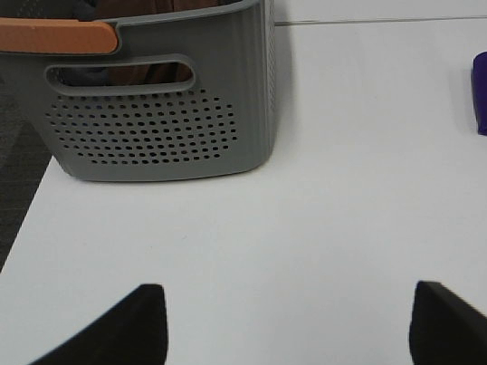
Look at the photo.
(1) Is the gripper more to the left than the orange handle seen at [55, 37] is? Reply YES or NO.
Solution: NO
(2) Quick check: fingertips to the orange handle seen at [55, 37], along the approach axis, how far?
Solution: 24.4 centimetres
